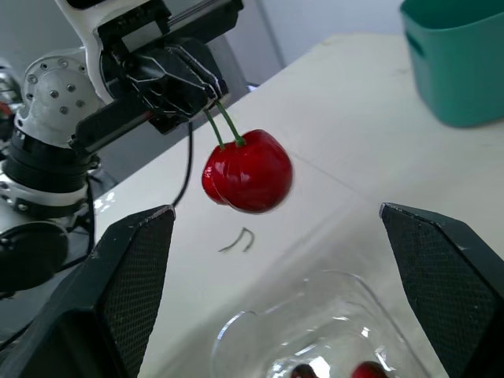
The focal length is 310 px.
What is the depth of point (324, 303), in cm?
31.4
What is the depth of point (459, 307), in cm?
6.5
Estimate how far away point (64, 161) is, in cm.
24.0
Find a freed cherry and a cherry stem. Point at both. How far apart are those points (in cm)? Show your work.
Freed cherry: pixel (250, 175), depth ~ 11.9 cm
Cherry stem: pixel (239, 138), depth ~ 12.4 cm
Difference across the image ~ 1.6 cm
Depth difference = 12.4 - 11.9 = 0.5 cm
Distance = sqrt(difference across the image**2 + depth difference**2) = sqrt(1.6**2 + 0.5**2) = 1.7 cm
